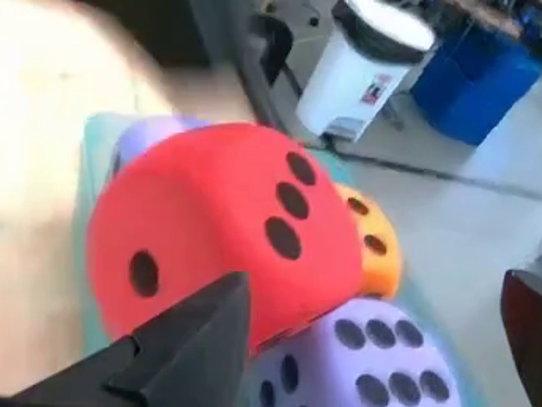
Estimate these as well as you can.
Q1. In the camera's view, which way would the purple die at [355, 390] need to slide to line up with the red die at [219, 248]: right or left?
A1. Left

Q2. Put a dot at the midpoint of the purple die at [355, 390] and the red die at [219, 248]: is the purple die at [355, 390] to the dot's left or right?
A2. Right

